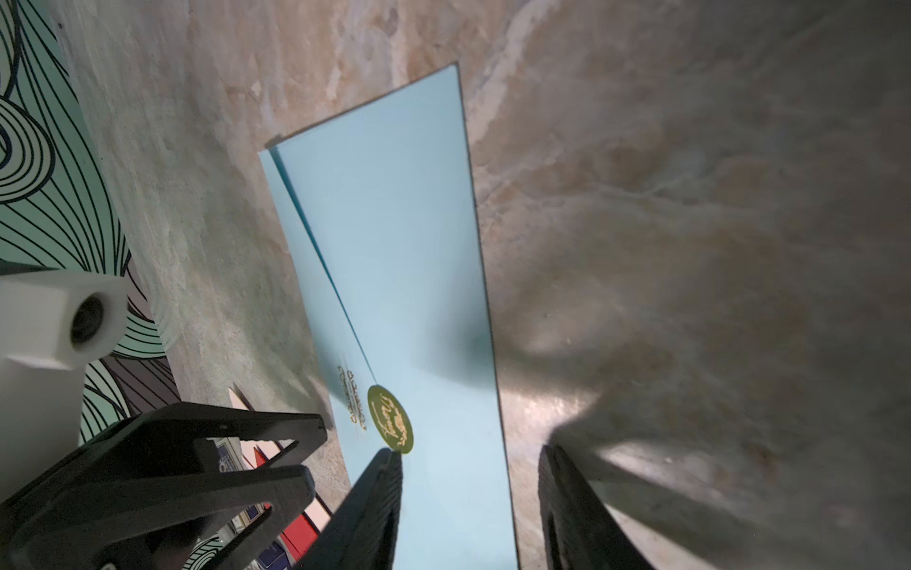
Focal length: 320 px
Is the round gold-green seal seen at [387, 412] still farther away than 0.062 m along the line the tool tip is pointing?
no

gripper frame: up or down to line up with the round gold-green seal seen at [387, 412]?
down

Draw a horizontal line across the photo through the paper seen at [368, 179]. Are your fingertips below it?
yes

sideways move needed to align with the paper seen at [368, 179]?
3.4 cm left

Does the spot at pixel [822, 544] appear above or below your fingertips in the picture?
below

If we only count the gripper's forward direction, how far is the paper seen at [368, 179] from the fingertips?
5.0 cm

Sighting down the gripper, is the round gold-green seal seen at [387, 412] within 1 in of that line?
no

